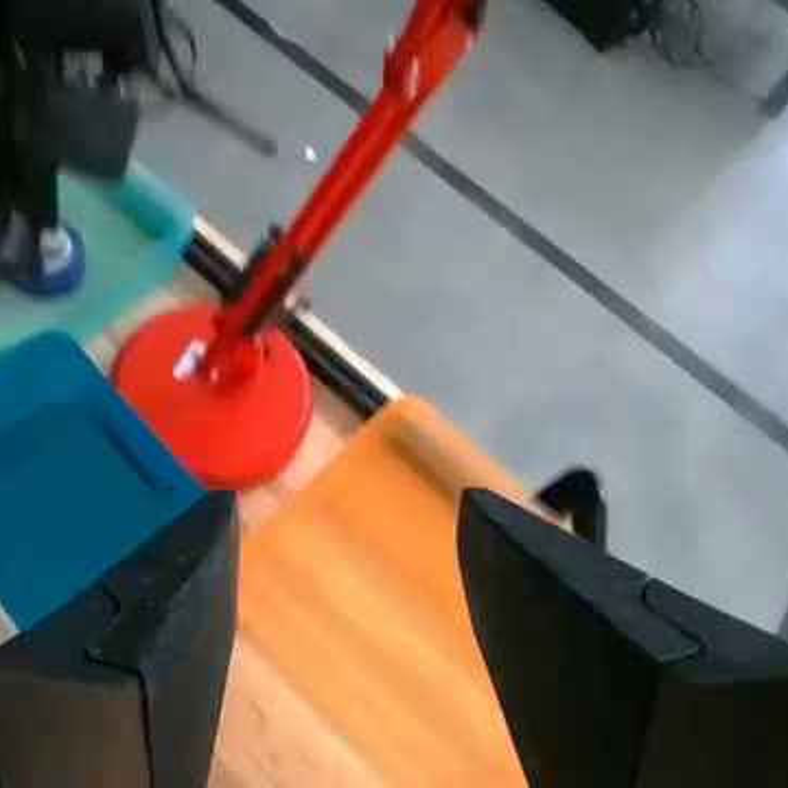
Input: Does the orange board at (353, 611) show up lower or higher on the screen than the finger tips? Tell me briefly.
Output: The orange board at (353, 611) is lower in the image.
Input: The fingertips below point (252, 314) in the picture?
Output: Yes.
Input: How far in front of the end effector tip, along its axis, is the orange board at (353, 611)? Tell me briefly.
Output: Still 11.7 inches.
